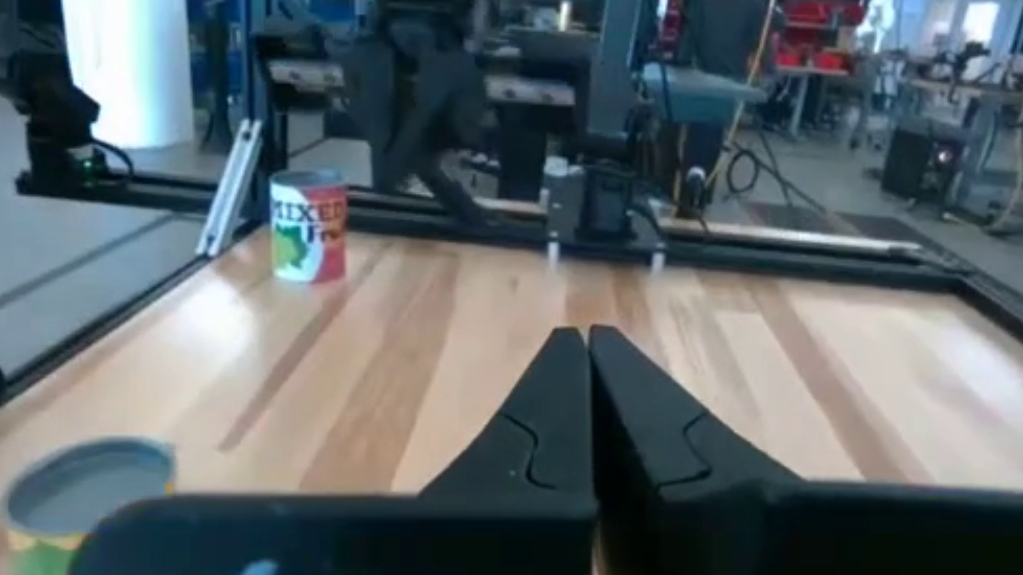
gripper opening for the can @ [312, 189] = 6 centimeters
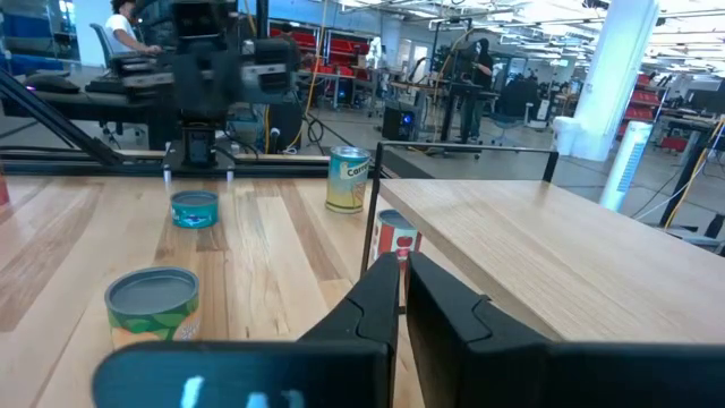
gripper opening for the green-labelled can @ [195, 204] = 6 centimeters
